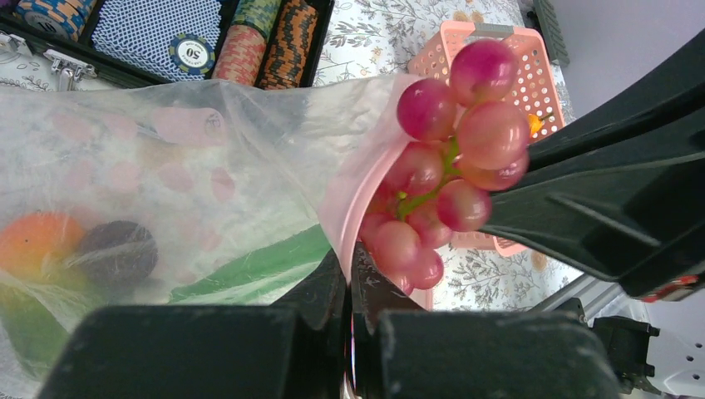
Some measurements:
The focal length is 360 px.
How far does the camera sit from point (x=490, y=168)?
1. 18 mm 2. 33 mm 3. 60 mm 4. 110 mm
4.
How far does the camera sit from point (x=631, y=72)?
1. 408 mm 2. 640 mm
2.
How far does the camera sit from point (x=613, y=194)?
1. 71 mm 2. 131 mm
2.
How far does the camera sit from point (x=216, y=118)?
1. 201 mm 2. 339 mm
2.
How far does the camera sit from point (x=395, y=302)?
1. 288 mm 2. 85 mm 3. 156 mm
2.
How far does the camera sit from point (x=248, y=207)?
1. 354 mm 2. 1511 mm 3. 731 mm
1.
